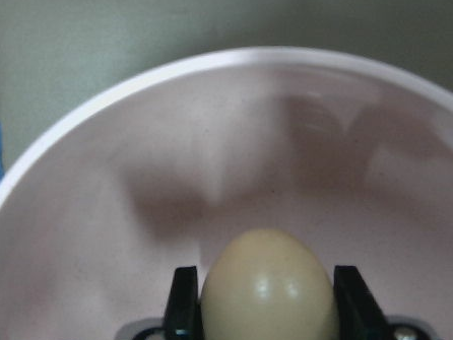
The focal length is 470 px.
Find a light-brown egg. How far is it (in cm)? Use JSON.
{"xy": [268, 293], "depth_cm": 13.3}
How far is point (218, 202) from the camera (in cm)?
17.1
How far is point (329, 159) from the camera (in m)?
0.17
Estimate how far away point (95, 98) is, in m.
0.17
